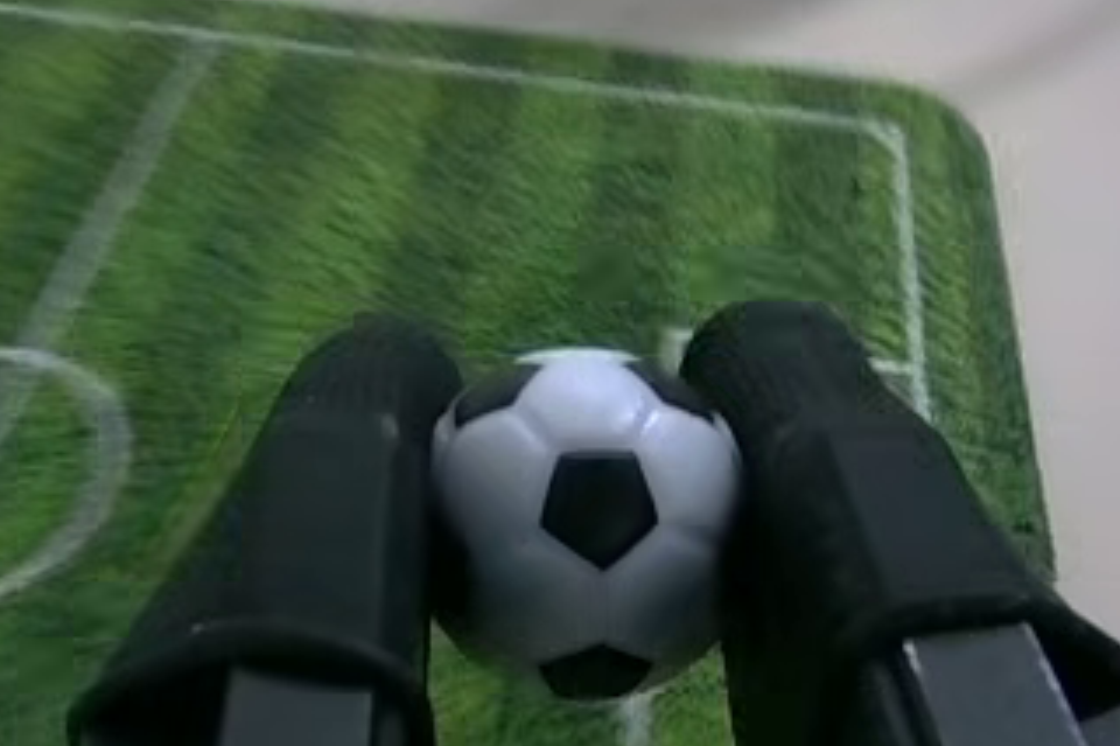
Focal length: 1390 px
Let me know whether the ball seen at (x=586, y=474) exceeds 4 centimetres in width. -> No
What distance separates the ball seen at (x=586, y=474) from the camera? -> ~8 centimetres
